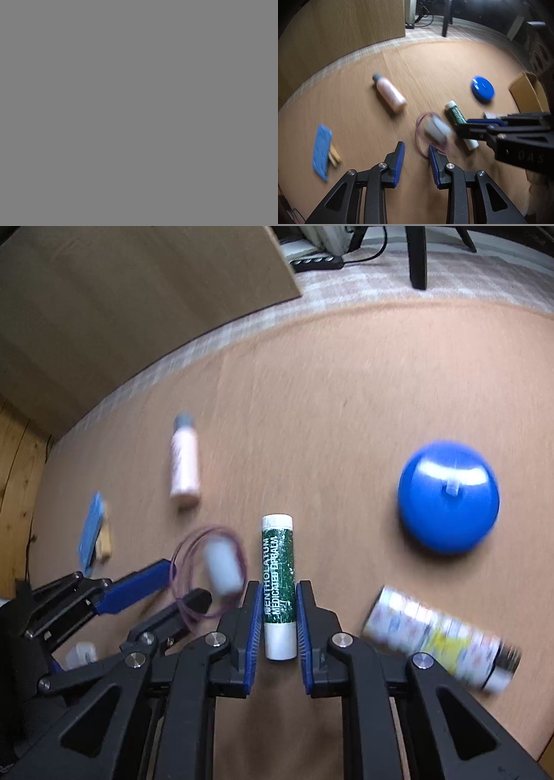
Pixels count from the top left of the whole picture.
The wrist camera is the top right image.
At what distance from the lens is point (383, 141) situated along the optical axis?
11.7cm

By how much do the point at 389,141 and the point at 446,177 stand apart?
0.248 feet

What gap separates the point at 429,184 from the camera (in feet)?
0.34

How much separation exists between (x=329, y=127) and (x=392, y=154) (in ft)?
0.37

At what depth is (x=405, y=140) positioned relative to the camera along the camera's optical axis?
0.12 meters

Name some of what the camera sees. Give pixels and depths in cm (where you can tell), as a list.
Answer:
- cardboard box (528, 93)
- tube (455, 114): 12.4 cm
- blue round lid (483, 89): 14.3 cm
- wooden panel (338, 29)
- brown mat (424, 69): 16.2 cm
- pink bottle (390, 94): 12.1 cm

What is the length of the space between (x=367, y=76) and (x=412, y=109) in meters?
0.10

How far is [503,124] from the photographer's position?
0.287 feet

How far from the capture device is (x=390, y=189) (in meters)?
0.10

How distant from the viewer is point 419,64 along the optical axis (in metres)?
0.17

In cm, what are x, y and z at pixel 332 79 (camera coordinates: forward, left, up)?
(14.8, 16.1, 7.2)

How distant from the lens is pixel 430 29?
24.0 cm

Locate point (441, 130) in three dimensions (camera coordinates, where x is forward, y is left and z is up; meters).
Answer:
(0.111, -0.027, -0.014)

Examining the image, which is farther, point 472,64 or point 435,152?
point 472,64

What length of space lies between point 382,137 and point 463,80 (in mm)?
155

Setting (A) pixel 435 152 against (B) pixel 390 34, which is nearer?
(A) pixel 435 152

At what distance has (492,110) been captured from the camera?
0.472 feet

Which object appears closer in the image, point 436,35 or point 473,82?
point 473,82
